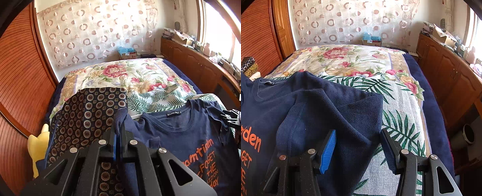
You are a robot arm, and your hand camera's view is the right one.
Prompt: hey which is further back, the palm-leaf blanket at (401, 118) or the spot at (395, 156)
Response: Looks like the palm-leaf blanket at (401, 118).

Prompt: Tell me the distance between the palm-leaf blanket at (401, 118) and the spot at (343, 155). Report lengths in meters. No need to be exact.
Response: I get 0.10 meters.

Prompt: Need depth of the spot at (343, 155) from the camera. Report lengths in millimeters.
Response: It's 101 millimeters away.

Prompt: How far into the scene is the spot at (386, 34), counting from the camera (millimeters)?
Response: The depth is 1493 millimeters.

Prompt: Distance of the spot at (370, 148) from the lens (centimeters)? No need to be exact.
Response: Around 11 centimeters.

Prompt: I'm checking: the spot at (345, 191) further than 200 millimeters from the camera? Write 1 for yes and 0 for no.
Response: 0

